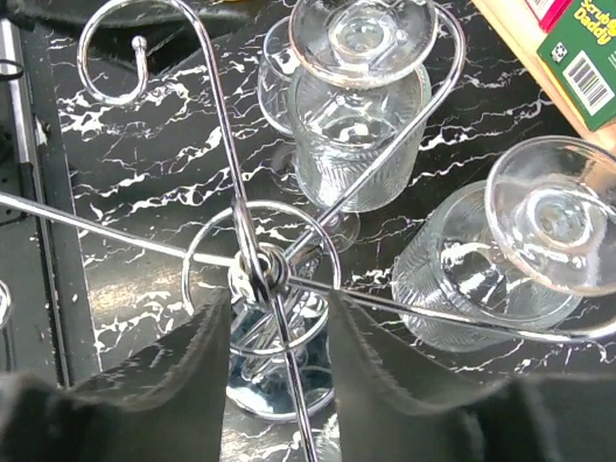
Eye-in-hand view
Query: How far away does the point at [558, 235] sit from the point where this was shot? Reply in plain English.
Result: That's 15.7 centimeters.
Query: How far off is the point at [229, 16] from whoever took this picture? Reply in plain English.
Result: Roughly 26.4 centimeters.
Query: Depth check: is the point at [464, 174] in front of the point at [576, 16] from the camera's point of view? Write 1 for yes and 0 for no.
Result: 0
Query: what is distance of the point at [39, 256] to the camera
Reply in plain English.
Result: Its depth is about 48.5 centimeters.
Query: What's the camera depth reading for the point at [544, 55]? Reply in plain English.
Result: That's 32.0 centimeters.
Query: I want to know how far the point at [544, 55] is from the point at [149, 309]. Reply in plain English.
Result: About 41.6 centimeters apart.
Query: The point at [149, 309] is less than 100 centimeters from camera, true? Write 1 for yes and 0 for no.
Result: 1
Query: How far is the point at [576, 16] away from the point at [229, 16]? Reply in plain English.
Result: About 21.0 centimeters, straight-line.
